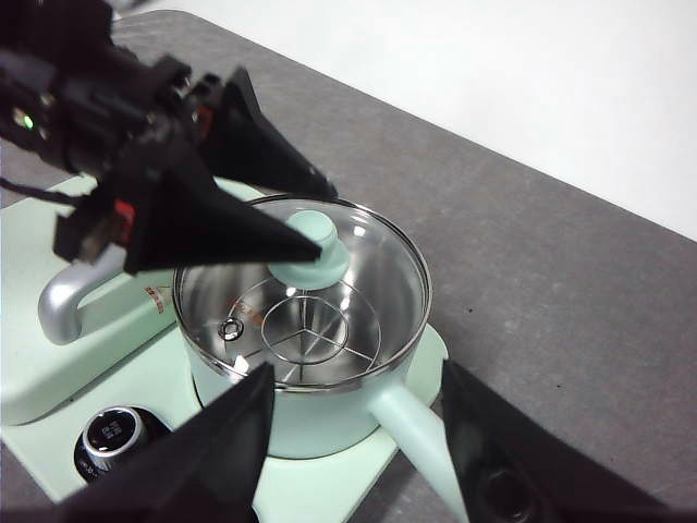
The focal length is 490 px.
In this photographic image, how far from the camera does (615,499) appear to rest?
6.7cm

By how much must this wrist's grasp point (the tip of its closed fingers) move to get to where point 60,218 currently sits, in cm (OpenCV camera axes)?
(-12.2, -4.7, 7.9)

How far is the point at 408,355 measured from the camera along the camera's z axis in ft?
0.932

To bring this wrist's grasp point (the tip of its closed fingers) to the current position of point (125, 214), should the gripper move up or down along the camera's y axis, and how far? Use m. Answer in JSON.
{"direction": "up", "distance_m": 0.048}

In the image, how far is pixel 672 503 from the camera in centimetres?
37.8

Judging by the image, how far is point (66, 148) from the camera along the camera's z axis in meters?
0.215

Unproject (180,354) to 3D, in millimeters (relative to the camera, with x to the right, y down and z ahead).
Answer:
(-129, 69, 358)

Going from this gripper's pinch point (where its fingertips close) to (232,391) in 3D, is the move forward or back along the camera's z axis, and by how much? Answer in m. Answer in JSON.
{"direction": "back", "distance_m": 0.020}

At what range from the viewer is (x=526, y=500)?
0.074 meters

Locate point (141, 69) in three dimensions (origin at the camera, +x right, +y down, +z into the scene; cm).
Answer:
(-9.6, -8.5, 22.0)

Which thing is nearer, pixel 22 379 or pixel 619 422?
pixel 22 379

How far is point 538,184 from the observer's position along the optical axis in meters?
0.669

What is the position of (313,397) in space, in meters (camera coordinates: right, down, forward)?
(-0.023, 0.073, 0.261)

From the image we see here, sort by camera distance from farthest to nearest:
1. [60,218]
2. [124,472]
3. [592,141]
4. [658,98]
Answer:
[592,141] → [658,98] → [60,218] → [124,472]

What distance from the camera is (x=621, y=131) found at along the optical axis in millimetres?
605

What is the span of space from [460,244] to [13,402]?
0.435m

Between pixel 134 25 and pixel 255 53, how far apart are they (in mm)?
226

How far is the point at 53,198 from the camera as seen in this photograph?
288 mm

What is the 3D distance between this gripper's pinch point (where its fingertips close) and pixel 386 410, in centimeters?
16.9

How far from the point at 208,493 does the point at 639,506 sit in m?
0.064

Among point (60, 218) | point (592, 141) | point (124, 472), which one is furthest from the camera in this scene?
point (592, 141)

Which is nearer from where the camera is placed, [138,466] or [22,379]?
[138,466]

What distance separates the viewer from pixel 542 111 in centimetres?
64.9

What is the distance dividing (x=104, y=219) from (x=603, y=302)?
0.490 m

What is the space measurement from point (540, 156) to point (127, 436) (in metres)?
0.605

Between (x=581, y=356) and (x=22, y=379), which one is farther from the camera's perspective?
(x=581, y=356)

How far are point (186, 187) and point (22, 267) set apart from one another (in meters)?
0.230
